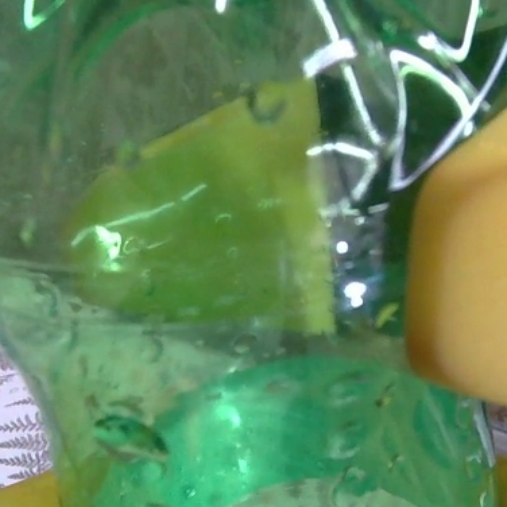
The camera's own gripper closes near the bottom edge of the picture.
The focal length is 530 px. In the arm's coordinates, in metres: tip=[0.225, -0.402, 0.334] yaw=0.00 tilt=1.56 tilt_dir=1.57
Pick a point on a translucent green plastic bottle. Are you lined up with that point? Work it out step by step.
Translucent green plastic bottle: pixel (251, 371)
Going straight down, the gripper lands: below the picture
Error right in the picture ≈ -0.015 m
Error up in the picture ≈ -0.025 m, after correcting for the viewing angle (in raw pixels, the point is above the landing spot)
Picture right, in the arm's axes = (cos(yaw), sin(yaw)) = (cos(0.00), sin(0.00)) = (1.000, 0.000)
Picture up, in the arm's axes = (-sin(yaw), cos(yaw)) = (0.000, 1.000)
Move = error right × picture right + error up × picture up = -0.015 × (1.000, 0.000) + (-0.025) × (0.000, 1.000) = (-0.015, -0.025) m
Target = tip + move = (0.225, -0.402) + (-0.015, -0.025) = (0.210, -0.427) m
Length of the move = √((-0.015)² + (-0.025)²) = 0.029 m
Lined up (within 0.02 m)? 0.029 ≥ 0.02, so no
